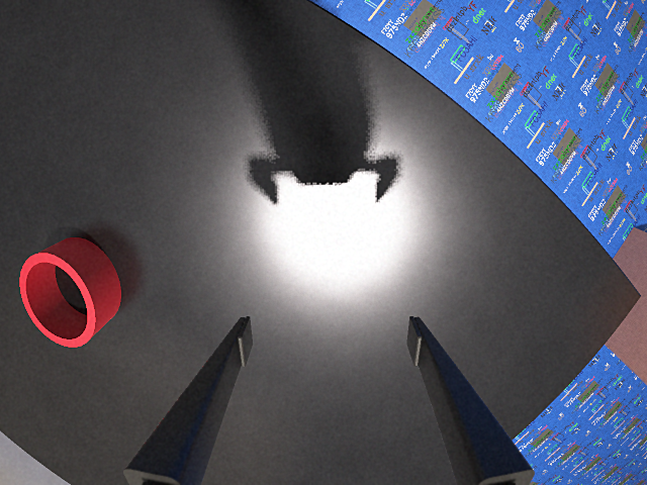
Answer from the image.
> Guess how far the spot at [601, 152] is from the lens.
110.3 centimetres
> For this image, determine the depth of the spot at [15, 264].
31.4 centimetres
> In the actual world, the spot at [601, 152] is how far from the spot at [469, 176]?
126.3 centimetres
